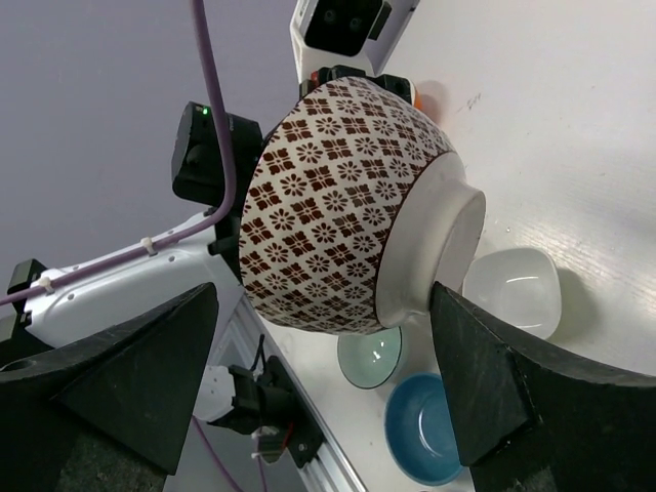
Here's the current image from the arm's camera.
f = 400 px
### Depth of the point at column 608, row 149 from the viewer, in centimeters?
about 42.4 cm

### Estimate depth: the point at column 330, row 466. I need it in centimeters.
about 58.5 cm

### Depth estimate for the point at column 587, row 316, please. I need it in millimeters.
about 395 mm

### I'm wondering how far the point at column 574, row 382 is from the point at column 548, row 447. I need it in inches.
about 0.5 in

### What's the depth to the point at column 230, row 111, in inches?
about 28.5 in

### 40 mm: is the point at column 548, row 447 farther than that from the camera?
yes

